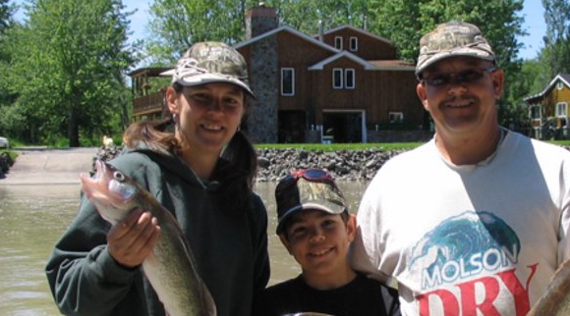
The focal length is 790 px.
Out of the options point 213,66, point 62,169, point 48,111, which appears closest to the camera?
point 213,66

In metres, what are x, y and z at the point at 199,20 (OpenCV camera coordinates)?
(-6.69, -11.00, 64.31)

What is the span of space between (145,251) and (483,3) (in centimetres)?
5383

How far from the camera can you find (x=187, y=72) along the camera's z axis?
312 cm

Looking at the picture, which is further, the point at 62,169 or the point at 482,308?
the point at 62,169

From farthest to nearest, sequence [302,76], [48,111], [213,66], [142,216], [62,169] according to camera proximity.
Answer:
[48,111] → [302,76] → [62,169] → [213,66] → [142,216]

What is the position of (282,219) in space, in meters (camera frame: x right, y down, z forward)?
(-0.01, 0.28, 3.56)

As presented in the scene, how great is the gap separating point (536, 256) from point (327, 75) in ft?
159

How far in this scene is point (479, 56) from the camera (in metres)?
3.02

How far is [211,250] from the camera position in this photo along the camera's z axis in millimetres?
3077

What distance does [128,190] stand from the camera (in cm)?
262

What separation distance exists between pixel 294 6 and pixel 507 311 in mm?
66888

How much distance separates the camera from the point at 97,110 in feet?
212

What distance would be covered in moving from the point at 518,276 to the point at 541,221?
224 mm

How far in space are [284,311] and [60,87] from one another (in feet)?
202

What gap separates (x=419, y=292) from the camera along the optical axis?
119 inches

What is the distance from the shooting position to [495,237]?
2.89 m

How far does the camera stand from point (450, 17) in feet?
170

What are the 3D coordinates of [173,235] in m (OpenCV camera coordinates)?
(-0.38, 0.26, 2.74)

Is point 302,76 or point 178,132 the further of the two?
point 302,76

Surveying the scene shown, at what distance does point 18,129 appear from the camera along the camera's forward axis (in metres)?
69.9

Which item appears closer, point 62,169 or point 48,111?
point 62,169

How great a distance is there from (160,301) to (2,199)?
28996 millimetres
